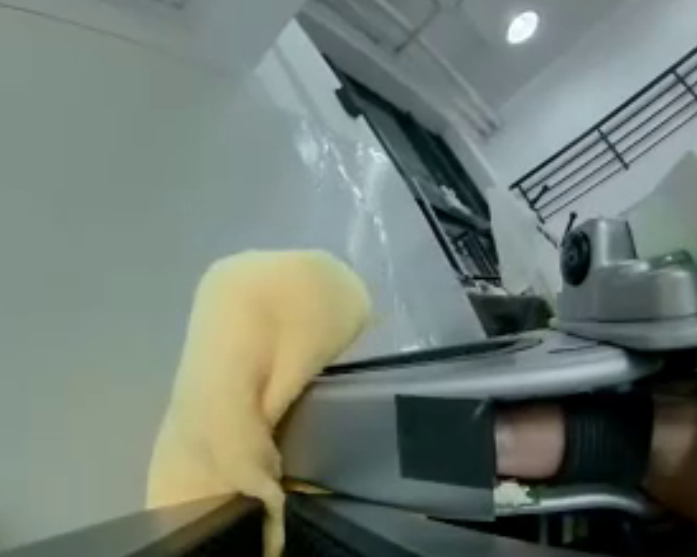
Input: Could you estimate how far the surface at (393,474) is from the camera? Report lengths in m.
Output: 0.085
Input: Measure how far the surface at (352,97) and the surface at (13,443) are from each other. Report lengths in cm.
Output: 227.0
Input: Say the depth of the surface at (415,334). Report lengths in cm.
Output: 46.8
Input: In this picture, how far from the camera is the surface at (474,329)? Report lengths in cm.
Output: 63.4
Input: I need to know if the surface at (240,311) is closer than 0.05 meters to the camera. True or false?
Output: false
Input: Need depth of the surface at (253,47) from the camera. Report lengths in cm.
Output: 111.1
